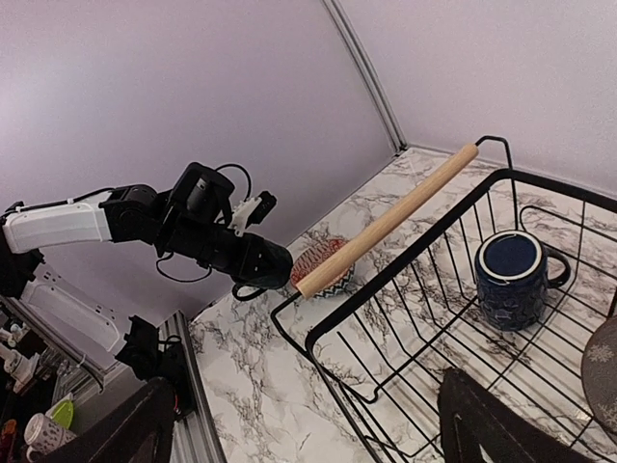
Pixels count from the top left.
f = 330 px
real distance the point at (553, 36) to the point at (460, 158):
278 millimetres
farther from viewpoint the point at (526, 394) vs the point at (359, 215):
the point at (359, 215)
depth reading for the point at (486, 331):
362 millimetres
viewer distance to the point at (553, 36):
322 millimetres
